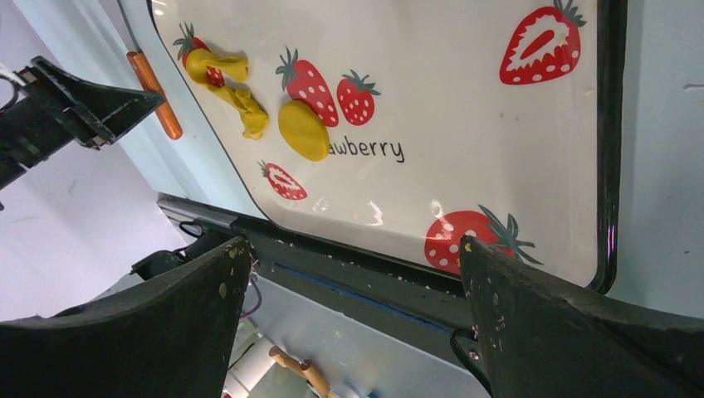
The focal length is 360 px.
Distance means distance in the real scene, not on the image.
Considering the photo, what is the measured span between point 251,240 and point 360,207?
1.027 ft

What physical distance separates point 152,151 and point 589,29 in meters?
0.67

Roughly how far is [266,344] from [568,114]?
3.310 ft

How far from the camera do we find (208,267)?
0.350 feet

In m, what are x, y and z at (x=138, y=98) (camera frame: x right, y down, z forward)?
(-0.253, -0.120, 0.414)

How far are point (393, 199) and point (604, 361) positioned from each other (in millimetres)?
224

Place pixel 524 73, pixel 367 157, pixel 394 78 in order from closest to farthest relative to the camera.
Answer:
pixel 524 73 → pixel 394 78 → pixel 367 157

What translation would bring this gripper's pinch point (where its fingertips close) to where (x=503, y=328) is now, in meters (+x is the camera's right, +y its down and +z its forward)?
(0.044, 0.021, -0.045)

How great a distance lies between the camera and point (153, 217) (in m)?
0.85

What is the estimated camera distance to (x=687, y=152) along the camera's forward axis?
0.479 feet

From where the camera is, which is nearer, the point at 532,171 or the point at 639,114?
the point at 639,114

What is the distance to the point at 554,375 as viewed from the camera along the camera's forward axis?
0.08 meters

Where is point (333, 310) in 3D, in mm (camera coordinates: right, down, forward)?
(-32, 161, 524)

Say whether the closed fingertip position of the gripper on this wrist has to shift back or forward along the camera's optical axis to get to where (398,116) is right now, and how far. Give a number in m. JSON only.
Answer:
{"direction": "forward", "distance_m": 0.080}

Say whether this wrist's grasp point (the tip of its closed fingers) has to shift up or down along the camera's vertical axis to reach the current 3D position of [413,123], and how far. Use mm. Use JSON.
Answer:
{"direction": "up", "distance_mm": 66}

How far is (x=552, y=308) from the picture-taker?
0.257 feet

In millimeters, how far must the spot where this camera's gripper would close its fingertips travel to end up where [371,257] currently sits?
232

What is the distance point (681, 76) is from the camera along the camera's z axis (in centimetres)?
13.4

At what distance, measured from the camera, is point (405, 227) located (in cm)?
29.6

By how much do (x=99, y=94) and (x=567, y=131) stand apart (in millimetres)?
448

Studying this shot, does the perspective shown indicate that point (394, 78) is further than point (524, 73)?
Yes

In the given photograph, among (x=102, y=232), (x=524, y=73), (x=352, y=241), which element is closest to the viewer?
(x=524, y=73)

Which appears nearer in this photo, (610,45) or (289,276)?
(610,45)

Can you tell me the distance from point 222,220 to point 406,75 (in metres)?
0.50

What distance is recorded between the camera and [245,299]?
2.845 ft

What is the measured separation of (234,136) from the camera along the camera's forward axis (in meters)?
0.38

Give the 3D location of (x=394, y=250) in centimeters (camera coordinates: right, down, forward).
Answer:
(3.6, 4.6, 32.5)
